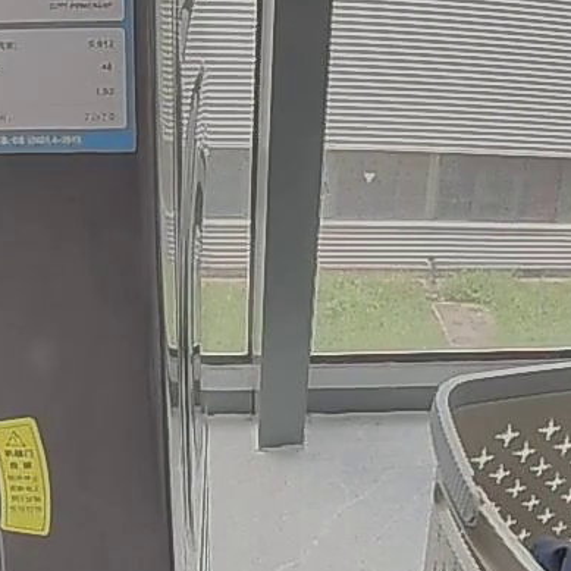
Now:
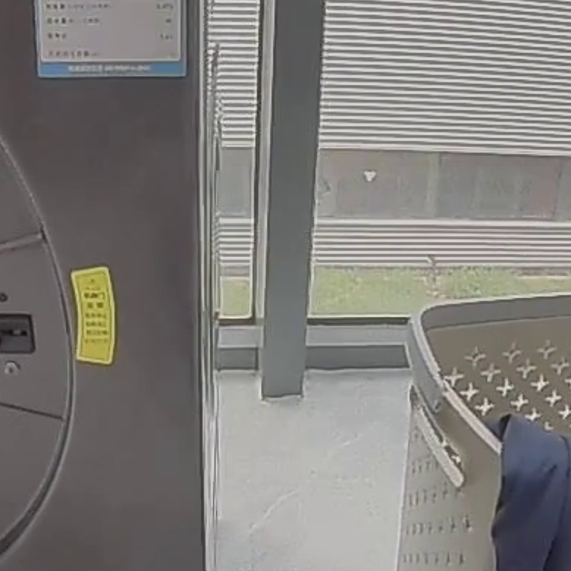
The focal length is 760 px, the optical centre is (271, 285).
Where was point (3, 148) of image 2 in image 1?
out of view
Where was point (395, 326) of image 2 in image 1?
[408, 369]
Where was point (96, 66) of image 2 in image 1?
out of view
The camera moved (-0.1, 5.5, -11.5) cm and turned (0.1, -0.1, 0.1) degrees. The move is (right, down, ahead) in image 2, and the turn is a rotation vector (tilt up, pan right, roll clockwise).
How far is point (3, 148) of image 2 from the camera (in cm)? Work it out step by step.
Same point in image 1: out of view, so can't triangulate
Estimated depth ≈ 34.5 cm
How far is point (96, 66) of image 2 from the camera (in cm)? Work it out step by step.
Same point in image 1: out of view, so can't triangulate
Estimated depth ≈ 32.8 cm
